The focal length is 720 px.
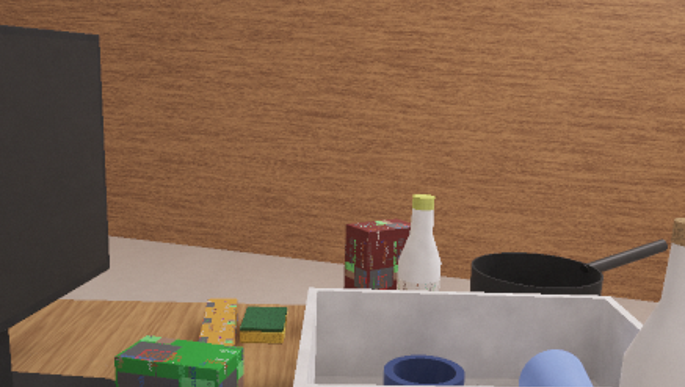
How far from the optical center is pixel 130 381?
0.813 metres

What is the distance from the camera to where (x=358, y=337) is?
929mm

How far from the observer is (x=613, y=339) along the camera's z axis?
880mm

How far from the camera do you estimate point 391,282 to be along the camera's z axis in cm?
111.7

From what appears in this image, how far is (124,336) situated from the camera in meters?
1.072

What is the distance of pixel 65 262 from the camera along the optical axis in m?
0.917

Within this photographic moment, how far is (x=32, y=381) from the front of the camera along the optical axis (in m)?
0.894

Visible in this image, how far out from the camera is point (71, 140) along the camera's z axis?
0.922 metres

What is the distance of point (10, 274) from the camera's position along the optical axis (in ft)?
2.638
